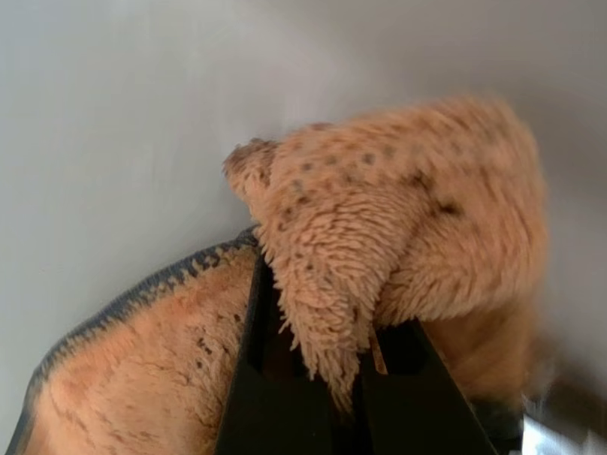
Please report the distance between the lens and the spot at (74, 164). Around 6 inches.
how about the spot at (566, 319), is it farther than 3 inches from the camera yes
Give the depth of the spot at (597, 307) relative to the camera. Its depth is about 6 inches.
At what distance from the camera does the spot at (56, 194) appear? Depth: 6 inches.
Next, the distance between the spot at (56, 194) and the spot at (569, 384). I'd say 6 inches.
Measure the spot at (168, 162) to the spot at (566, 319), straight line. The distance is about 5 inches.
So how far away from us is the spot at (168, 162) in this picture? 6 inches or so.
